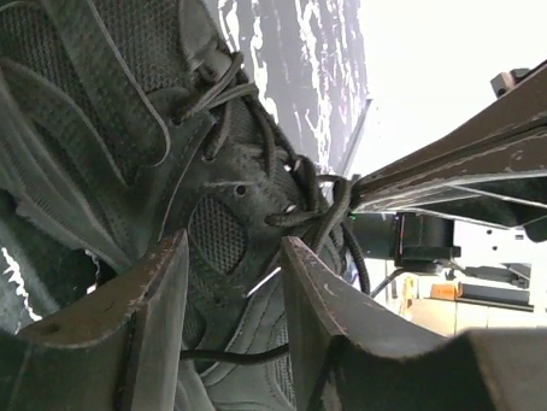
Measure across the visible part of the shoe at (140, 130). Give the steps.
Real span ≈ 9.9 cm
Edge pixels: (22, 213), (241, 60)
Apparent span = √((241 − 22)² + (213 − 60)²) = 267 px
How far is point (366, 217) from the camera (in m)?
0.61
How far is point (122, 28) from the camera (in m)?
0.13
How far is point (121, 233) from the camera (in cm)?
16.8
